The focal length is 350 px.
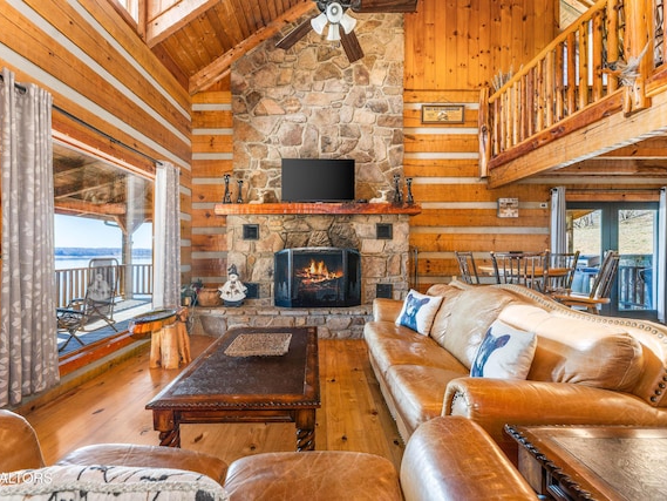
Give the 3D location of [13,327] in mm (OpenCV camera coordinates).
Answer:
(-1965, 474, 2094)

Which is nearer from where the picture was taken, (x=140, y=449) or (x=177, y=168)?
(x=140, y=449)

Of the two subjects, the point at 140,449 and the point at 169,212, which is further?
the point at 169,212

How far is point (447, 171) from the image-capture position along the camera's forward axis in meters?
5.37

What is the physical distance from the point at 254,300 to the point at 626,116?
4286mm

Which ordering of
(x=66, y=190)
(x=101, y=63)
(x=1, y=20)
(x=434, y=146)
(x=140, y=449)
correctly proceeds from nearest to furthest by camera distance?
(x=140, y=449) < (x=1, y=20) < (x=101, y=63) < (x=66, y=190) < (x=434, y=146)

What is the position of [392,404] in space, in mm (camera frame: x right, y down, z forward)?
(352, 930, 2151)

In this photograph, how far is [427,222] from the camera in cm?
537

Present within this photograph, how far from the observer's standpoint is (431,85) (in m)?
5.35

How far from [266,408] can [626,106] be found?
330 cm

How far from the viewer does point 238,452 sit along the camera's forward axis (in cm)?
192

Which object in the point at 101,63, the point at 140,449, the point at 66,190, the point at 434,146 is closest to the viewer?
the point at 140,449

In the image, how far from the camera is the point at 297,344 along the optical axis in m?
2.47

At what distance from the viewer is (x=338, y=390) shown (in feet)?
9.17

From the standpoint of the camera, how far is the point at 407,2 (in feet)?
10.1

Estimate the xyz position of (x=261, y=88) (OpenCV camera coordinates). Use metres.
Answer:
(-1.04, -2.34, 5.07)

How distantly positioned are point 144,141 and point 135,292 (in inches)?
136

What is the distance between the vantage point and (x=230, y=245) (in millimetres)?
4838

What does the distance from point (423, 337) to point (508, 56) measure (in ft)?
15.7

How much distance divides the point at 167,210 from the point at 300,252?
172cm

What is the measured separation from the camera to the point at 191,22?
4213mm

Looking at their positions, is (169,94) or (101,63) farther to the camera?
(169,94)

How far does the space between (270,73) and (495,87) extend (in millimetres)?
3240
